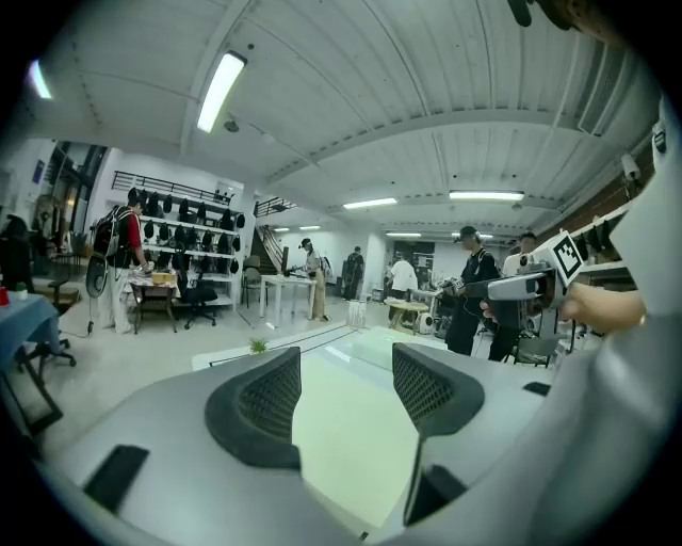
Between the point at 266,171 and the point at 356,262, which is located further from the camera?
the point at 356,262

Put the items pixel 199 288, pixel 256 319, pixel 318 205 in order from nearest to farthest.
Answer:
pixel 199 288 < pixel 256 319 < pixel 318 205

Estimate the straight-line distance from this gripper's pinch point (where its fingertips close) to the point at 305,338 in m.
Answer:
0.58

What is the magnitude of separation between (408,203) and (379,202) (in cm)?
90.6

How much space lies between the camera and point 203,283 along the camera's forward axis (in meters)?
2.03

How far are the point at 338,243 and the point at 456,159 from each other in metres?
3.81

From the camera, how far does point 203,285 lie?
2.00m

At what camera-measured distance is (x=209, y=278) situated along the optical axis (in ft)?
7.16

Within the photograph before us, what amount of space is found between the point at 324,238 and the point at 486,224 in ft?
16.55

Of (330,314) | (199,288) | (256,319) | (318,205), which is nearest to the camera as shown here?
(199,288)

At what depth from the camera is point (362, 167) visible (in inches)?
102.33

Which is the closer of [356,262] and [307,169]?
[307,169]

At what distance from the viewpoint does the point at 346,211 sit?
14.803 ft

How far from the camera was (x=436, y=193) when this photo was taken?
295.6 centimetres

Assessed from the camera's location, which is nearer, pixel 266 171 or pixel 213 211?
pixel 213 211

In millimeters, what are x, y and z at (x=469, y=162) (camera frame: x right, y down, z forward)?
(1891, -1588, 1790)

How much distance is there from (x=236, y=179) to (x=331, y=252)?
3.31 metres

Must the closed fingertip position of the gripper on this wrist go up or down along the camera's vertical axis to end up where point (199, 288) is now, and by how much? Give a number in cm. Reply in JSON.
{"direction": "down", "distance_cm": 24.2}

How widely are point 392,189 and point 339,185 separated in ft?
3.86

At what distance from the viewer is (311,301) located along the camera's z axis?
295.2 cm

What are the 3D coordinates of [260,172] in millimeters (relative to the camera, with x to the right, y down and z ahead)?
(-1818, -2106, 3000)

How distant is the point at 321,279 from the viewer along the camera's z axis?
118.16 inches

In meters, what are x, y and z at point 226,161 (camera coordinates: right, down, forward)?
(-2.394, -2.183, 2.503)

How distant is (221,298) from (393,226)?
4.99 metres

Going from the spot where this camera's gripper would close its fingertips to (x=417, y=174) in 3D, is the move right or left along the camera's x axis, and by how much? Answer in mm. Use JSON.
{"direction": "right", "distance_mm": 1302}

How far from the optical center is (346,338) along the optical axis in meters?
0.68

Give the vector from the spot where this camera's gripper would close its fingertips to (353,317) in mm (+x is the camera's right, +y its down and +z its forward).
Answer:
(45, 215, 745)
